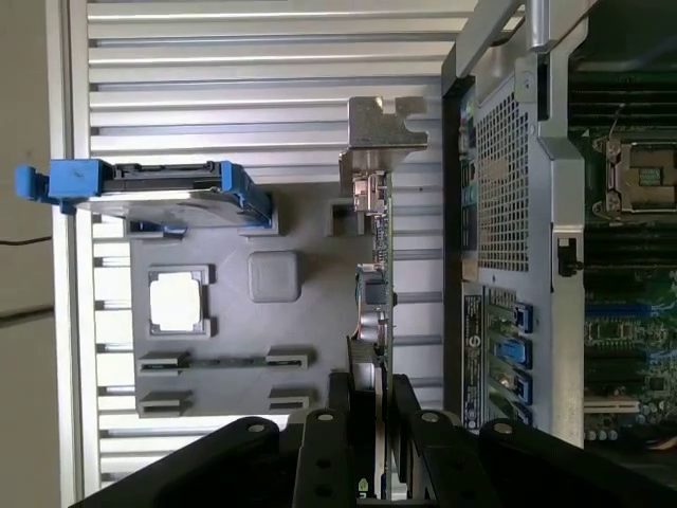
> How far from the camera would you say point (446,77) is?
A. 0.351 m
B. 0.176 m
A.
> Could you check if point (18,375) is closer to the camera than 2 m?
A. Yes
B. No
A.
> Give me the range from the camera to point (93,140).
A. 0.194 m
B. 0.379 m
B.
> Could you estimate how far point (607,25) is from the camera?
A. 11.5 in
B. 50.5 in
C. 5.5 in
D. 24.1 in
A.
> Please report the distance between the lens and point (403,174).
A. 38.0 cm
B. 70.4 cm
A.
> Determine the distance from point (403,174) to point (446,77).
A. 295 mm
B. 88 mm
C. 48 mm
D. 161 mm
B.
